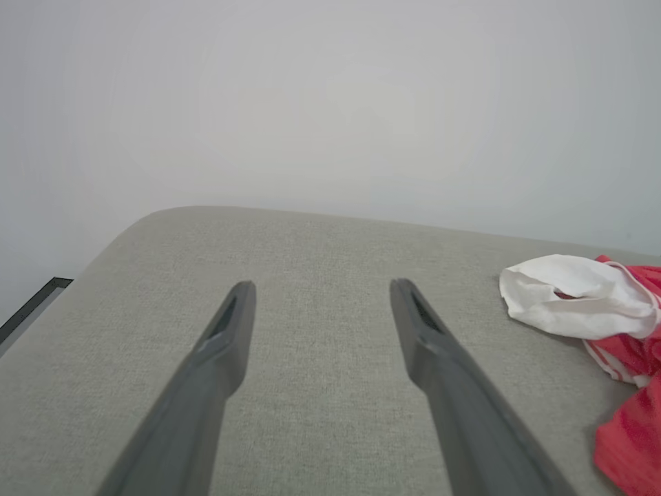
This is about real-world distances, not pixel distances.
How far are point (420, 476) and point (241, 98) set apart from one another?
54.4cm

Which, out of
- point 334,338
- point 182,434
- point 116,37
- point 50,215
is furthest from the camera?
point 50,215

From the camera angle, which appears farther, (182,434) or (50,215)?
(50,215)

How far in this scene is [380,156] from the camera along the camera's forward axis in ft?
1.94

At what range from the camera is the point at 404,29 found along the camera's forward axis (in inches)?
19.36

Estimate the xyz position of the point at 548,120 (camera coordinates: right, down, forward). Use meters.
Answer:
(0.367, -0.216, 0.566)

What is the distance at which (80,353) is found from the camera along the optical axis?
277mm

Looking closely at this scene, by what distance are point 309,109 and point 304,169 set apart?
10.3cm

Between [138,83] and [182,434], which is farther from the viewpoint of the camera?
[138,83]

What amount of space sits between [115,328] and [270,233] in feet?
0.66

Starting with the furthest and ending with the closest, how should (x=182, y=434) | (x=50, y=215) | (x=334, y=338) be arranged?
(x=50, y=215) → (x=334, y=338) → (x=182, y=434)

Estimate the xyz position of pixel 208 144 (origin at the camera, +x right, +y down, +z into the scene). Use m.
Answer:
(-0.212, -0.180, 0.583)

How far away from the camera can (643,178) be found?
2.045 ft

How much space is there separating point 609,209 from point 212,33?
0.78 m

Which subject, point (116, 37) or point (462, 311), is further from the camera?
point (116, 37)

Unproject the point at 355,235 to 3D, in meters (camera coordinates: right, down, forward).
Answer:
(0.032, -0.016, 0.447)

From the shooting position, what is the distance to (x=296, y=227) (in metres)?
0.46

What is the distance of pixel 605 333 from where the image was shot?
0.28m

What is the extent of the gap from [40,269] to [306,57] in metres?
0.73

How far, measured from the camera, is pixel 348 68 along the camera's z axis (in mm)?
518

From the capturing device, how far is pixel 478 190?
2.064 feet

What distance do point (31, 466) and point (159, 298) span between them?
156 millimetres

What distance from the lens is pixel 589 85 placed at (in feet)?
1.77
